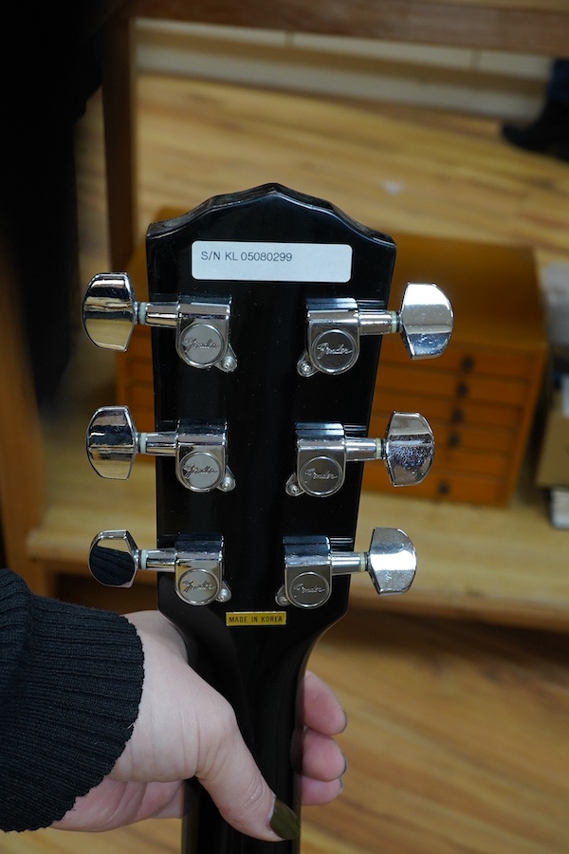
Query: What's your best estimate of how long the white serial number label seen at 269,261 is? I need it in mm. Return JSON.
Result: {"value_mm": 51}
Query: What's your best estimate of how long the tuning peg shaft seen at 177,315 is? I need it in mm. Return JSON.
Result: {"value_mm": 48}
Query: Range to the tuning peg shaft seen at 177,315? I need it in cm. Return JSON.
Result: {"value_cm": 44.7}
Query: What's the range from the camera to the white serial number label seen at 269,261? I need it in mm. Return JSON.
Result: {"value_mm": 452}
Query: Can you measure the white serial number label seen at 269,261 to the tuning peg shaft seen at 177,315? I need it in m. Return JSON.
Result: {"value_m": 0.034}
